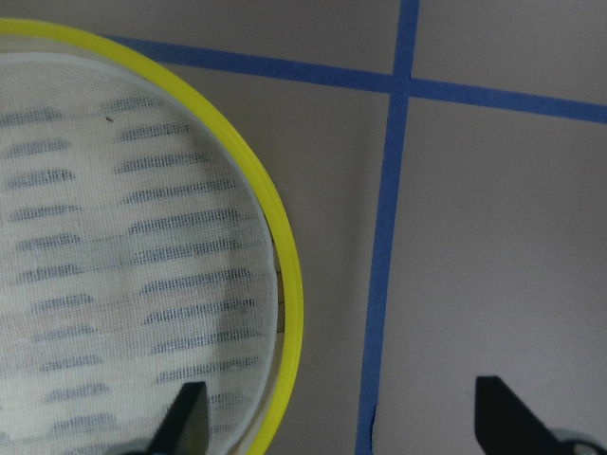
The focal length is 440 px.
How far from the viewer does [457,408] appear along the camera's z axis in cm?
23.7

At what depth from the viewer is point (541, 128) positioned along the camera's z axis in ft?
0.773

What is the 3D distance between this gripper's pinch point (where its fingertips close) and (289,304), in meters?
0.043

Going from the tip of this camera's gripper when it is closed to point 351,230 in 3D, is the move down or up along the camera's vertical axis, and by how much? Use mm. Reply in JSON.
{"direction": "up", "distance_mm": 57}

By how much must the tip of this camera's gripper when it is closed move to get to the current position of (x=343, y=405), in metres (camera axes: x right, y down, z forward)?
(0.008, 0.036, 0.073)

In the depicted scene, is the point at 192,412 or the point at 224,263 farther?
the point at 224,263

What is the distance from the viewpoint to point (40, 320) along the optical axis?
0.205 metres

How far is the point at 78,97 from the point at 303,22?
0.115 metres

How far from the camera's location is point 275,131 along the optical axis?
8.90 inches

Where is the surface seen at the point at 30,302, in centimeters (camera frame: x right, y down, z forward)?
(-13.0, 3.7, 20.4)

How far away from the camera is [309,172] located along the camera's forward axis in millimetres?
228

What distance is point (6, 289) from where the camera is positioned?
203 millimetres

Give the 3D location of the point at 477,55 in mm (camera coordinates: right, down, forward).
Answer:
(89, -90, 232)

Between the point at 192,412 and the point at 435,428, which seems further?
the point at 435,428

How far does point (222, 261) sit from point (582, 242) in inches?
7.64

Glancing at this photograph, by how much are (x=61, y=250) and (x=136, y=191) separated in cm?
4.4

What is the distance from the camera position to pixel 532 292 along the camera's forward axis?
0.238 metres

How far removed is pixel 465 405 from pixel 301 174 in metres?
0.153

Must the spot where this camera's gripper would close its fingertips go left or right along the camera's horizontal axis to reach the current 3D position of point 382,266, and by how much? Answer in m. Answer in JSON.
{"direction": "right", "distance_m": 0.028}

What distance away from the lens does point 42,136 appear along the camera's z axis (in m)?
0.202

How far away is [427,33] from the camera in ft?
0.755

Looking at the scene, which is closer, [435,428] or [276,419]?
[276,419]

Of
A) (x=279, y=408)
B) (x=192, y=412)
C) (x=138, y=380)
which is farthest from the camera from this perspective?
(x=138, y=380)

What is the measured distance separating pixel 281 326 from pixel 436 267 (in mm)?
88

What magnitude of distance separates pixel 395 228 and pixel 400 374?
3.08 inches

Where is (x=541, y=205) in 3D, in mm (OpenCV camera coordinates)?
(125, -11, 237)

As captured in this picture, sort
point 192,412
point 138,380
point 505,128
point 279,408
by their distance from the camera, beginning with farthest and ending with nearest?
point 505,128
point 138,380
point 279,408
point 192,412
